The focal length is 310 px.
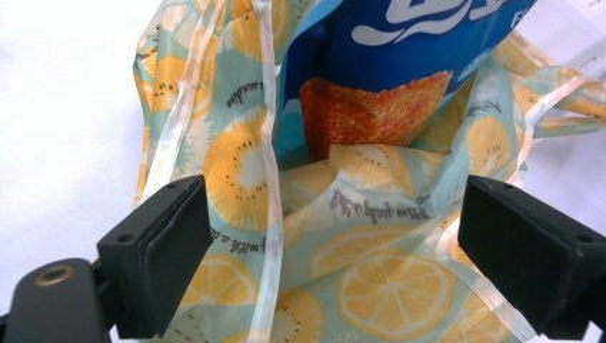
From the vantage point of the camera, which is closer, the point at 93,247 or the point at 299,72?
the point at 299,72

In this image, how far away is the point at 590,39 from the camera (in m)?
0.353

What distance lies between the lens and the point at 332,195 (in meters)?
0.123

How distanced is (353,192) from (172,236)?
2.85 inches

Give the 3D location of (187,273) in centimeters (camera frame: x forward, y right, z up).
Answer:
(8.0, -3.0, -2.7)

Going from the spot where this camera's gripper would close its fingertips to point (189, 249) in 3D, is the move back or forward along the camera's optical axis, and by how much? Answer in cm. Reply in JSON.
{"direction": "back", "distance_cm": 3.3}

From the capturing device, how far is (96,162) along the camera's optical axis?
0.188 m

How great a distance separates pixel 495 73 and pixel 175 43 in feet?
0.498

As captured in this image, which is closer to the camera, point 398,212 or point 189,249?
point 189,249

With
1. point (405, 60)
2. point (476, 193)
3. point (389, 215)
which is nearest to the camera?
point (476, 193)

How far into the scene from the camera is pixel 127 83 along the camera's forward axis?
0.712 feet

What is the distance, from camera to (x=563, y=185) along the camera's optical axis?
24.9 centimetres

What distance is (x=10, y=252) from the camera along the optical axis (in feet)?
0.523

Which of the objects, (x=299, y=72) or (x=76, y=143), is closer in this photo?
(x=299, y=72)

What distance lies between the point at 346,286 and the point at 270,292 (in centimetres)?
4.2

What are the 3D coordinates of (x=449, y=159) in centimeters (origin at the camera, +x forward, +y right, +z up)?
(13.1, 6.2, 0.5)

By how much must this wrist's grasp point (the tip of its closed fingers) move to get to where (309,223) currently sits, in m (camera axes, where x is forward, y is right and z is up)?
(0.010, -0.007, -0.013)

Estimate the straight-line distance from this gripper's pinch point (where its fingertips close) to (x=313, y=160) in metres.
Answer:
0.057

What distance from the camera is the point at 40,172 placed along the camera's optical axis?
0.180 meters

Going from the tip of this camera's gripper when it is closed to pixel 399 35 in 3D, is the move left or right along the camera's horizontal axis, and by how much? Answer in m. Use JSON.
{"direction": "right", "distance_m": 0.019}

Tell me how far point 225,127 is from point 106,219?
0.102 m

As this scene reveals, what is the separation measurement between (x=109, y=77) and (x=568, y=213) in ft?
1.164

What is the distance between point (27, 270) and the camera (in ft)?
0.515

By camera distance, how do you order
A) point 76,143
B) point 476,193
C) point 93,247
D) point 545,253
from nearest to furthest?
point 545,253, point 476,193, point 93,247, point 76,143

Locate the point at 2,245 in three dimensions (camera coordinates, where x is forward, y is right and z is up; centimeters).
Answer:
(16.0, -15.6, -3.8)

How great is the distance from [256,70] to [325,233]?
0.070 m

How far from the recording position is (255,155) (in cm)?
12.4
